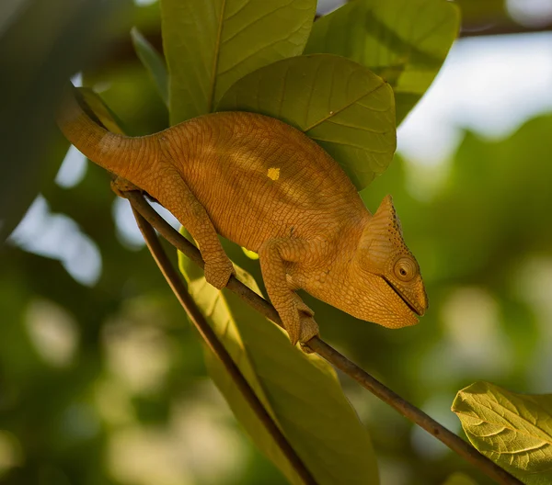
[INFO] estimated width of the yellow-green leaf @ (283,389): 60 mm
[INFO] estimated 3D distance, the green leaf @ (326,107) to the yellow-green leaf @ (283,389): 179 mm
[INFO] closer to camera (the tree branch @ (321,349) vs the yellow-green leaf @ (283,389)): The tree branch
